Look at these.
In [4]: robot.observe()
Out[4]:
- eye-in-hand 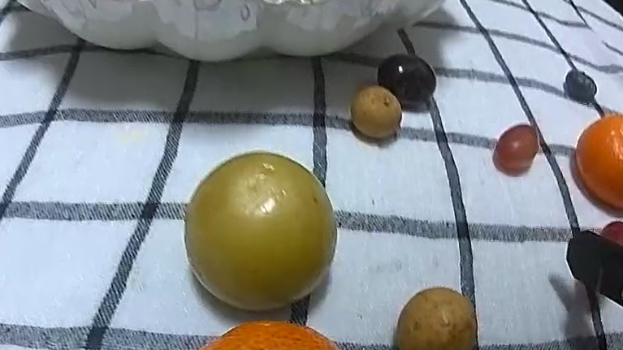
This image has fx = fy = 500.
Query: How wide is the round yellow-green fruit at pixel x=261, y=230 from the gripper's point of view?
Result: I'd estimate 4.5 centimetres.
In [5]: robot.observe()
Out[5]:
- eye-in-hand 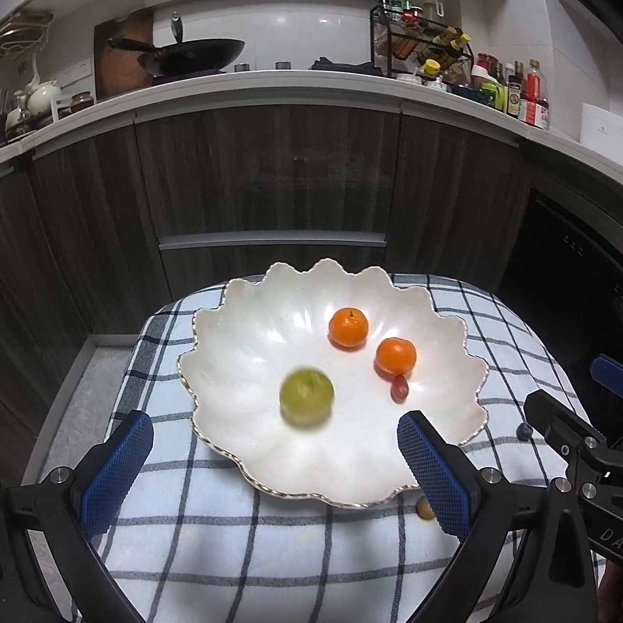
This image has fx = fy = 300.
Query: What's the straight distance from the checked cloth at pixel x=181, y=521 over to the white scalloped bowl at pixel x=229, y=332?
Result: Somewhere around 19.4 centimetres.
